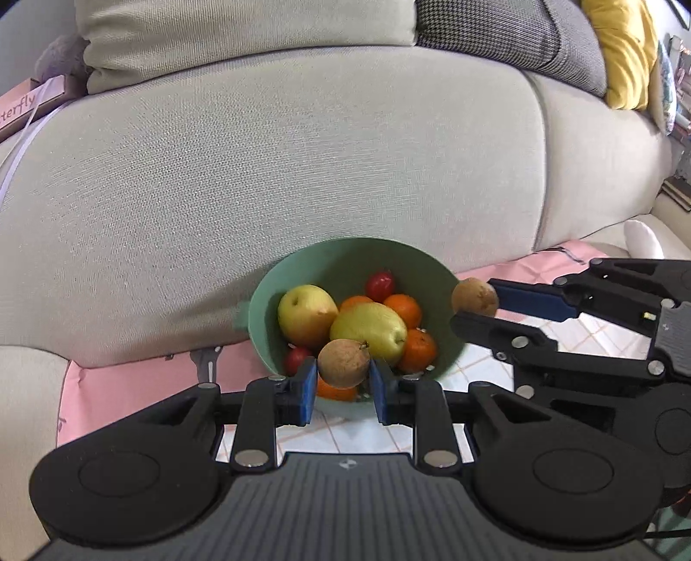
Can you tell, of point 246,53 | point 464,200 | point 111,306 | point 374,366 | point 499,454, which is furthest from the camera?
point 464,200

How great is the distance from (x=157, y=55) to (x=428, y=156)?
1.041ft

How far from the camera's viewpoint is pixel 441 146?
0.34 metres

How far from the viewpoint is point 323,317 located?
29.2 centimetres

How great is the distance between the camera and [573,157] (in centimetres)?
43.0

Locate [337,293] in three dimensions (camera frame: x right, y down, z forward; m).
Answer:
(-0.012, 0.006, 0.362)

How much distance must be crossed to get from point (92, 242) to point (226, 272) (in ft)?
0.49

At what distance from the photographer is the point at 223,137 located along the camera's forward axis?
26.0 cm

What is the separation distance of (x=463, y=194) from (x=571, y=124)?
0.30 metres

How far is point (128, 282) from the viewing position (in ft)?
0.90

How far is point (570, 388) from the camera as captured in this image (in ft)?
0.30

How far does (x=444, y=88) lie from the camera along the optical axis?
1.044 ft

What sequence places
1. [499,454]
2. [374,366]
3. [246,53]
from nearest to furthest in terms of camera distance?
[499,454] < [374,366] < [246,53]

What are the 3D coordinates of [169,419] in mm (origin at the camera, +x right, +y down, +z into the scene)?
(-51, 38, 77)

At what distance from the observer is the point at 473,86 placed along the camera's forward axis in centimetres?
33.2

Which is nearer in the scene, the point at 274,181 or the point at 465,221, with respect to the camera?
the point at 274,181

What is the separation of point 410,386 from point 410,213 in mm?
285

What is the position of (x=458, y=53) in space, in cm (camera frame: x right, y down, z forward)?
(15.8, -33.3, 34.7)

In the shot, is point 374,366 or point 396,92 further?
point 396,92

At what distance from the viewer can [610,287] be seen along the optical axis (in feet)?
0.38

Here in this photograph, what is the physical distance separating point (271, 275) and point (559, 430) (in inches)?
10.97

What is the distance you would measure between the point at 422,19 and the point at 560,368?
459 mm

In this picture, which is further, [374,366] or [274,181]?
[274,181]
